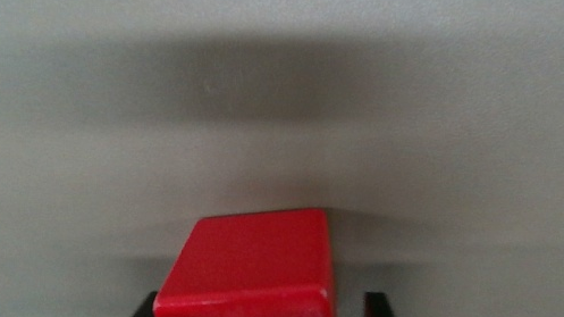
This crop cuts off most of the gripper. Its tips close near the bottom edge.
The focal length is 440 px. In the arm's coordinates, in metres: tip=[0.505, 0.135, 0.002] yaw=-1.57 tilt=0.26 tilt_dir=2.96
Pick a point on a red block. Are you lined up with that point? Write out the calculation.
Red block: at (244, 307)
Spot straight below the gripper: (267, 311)
Offset right in the image ≈ -0.001 m
Offset up in the image ≈ 0.034 m
Image right, in the arm's axes = (cos(yaw), sin(yaw)) = (cos(-1.57), sin(-1.57)) = (0.001, -1.000)
Image up, in the arm's axes = (-sin(yaw), cos(yaw)) = (1.000, 0.001)
Move = offset right * image right + offset up * image up = -0.001 * (0.001, -1.000) + 0.034 * (1.000, 0.001) = (0.034, 0.001) m
New position = tip + move = (0.505, 0.135) + (0.034, 0.001) = (0.539, 0.136) m
Distance to move = sqrt(0.034^2 + 0.001^2) = 0.034 m
Lined up (within 0.02 m)? 0.034 >= 0.02, so no
